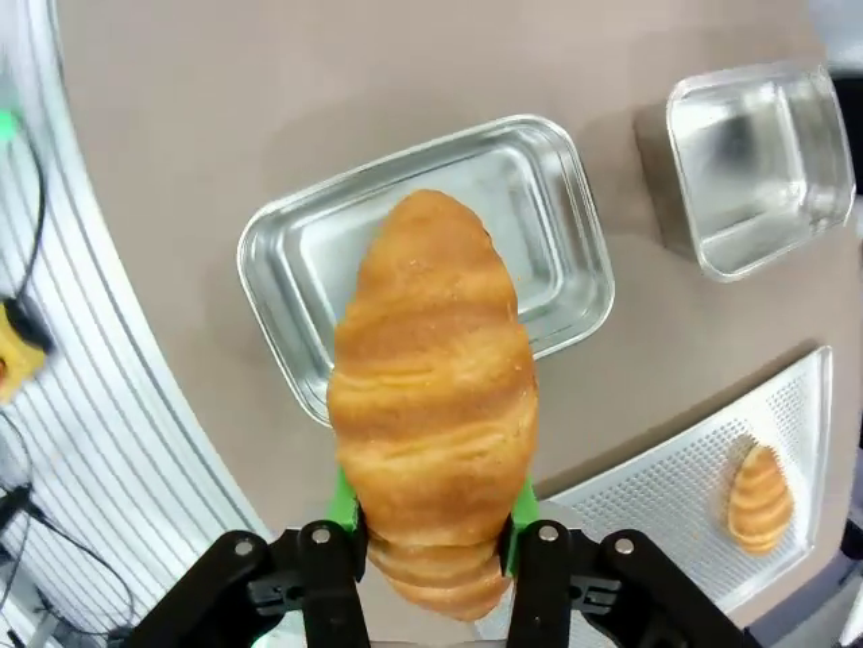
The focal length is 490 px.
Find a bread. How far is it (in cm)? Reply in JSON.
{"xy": [433, 394], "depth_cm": 10.7}
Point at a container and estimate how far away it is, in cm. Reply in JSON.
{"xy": [747, 161], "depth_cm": 30.5}
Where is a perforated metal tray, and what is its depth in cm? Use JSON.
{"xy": [666, 493], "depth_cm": 37.8}
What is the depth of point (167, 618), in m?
0.07
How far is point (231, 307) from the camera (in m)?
0.29
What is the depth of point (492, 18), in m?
0.26
